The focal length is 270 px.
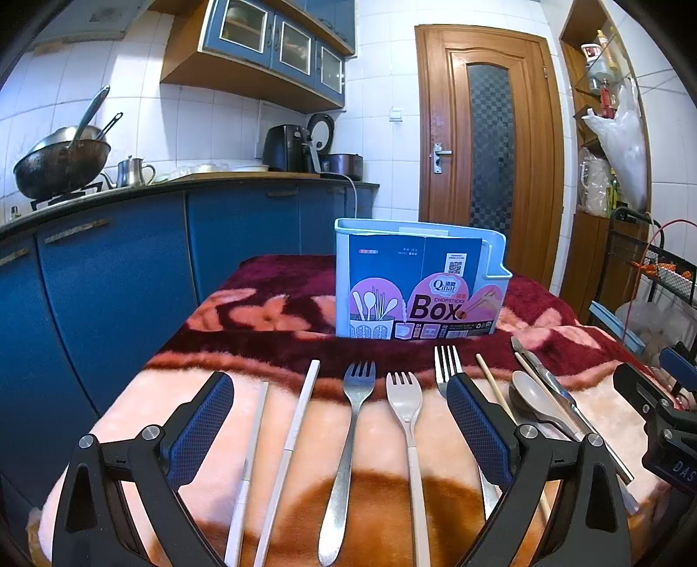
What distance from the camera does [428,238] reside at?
216 millimetres

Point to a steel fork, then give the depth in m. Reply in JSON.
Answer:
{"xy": [349, 436], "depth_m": 0.155}

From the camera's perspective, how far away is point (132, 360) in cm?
47.0

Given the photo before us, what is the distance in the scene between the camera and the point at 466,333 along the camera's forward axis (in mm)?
271

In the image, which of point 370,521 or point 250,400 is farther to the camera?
point 250,400

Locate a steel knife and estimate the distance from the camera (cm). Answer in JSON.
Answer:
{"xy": [553, 388], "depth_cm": 17.1}

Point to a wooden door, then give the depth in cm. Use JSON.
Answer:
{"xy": [488, 144], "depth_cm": 115.1}

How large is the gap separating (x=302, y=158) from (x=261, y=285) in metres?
0.99

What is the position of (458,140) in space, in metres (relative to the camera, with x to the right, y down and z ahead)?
(0.645, -0.880, 1.210)

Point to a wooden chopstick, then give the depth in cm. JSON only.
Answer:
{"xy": [492, 384], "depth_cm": 19.0}

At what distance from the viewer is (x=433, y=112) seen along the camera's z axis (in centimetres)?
120.5

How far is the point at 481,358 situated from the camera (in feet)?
0.72

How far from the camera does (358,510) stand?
10.7 centimetres

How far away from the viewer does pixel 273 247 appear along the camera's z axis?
0.87m

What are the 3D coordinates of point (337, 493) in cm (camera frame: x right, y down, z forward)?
(-0.3, 10.4, 11.7)

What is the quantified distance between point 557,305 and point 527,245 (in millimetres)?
1189

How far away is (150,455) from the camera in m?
0.05

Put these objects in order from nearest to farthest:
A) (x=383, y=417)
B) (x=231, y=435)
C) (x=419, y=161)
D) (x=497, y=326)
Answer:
(x=231, y=435), (x=383, y=417), (x=497, y=326), (x=419, y=161)

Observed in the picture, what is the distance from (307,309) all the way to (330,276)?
12.5 cm

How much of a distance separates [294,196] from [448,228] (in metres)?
0.76

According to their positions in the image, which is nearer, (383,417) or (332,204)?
(383,417)

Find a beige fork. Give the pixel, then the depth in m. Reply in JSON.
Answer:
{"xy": [407, 419], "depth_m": 0.165}
